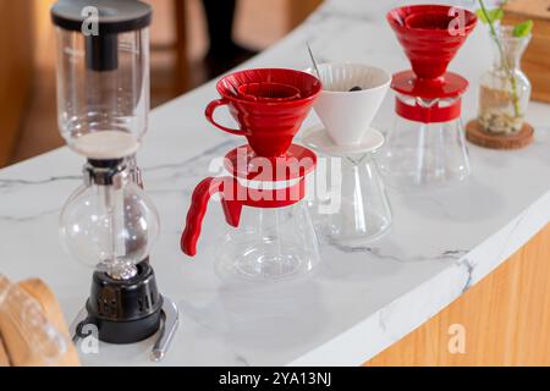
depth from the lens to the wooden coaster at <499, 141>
2.02 m
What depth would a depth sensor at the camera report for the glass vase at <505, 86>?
2.01 m
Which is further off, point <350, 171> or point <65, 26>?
Point <350, 171>
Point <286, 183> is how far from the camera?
1.64 m
